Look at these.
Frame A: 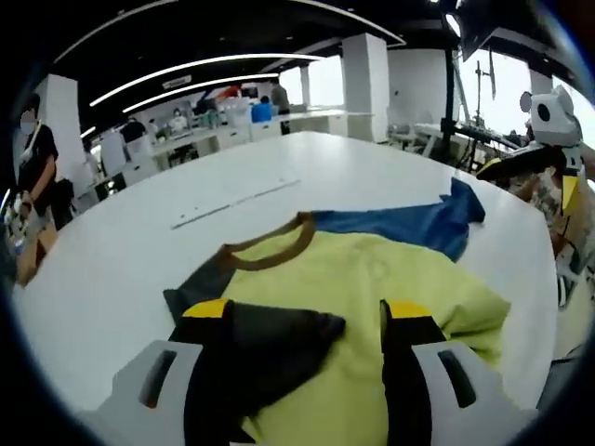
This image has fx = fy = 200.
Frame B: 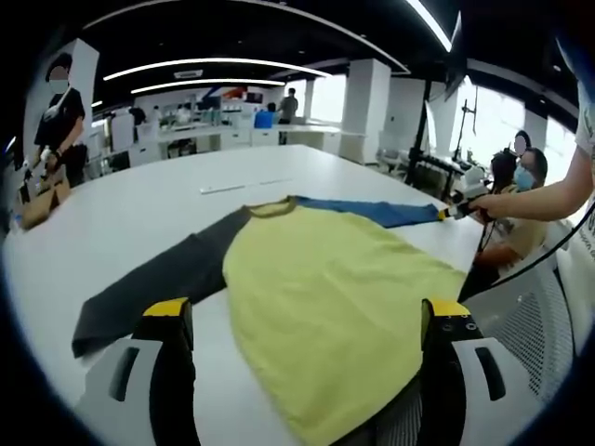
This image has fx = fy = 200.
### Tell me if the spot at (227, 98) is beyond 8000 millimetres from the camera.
Nope

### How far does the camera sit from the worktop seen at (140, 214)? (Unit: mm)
Roughly 378 millimetres

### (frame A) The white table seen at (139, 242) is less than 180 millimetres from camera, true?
Nope

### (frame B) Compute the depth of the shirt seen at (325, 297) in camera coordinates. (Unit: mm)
Roughly 254 millimetres

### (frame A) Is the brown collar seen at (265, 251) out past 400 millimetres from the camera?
Nope

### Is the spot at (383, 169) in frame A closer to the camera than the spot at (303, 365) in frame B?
Nope

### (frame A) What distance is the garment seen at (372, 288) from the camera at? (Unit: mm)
Roughly 168 millimetres

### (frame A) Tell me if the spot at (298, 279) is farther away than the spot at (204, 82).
Nope

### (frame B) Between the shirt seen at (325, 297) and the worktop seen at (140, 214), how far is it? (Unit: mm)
Roughly 484 millimetres

